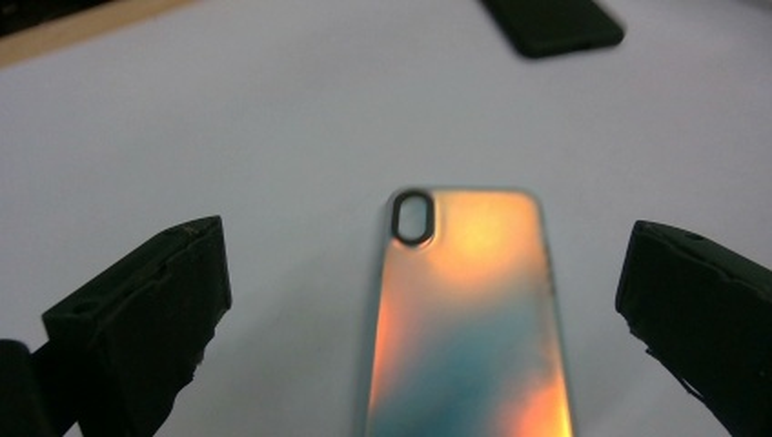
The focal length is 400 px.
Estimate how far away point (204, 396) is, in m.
0.157
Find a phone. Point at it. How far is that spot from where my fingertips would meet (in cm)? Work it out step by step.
Where the fingertips would meet: pixel (419, 245), depth ≈ 11.4 cm
Phone: pixel (467, 381), depth ≈ 15.6 cm
Forward = object depth - fingertip depth = 15.6 - 11.4 = 4.2 cm
Right of the fingertips ≈ 2.2 cm
Down from the fingertips ≈ 5.7 cm
Straight-line distance = √(forward² + right² + down²) = √(4.2² + 2.2² + 5.7²) = 7.4 cm
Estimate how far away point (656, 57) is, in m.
0.262
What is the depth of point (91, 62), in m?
0.285
